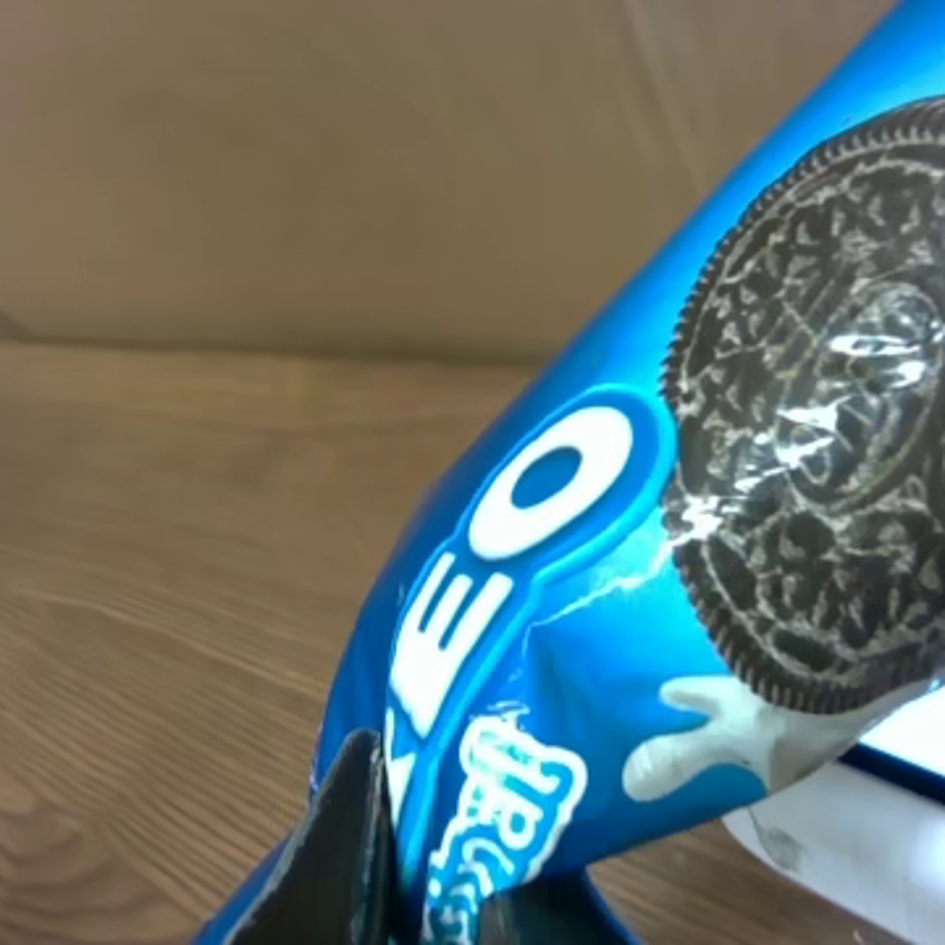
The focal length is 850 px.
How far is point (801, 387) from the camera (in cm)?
6.5
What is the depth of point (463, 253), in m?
0.336
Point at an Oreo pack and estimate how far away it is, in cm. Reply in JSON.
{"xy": [906, 405], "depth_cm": 6.2}
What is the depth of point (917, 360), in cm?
6.3
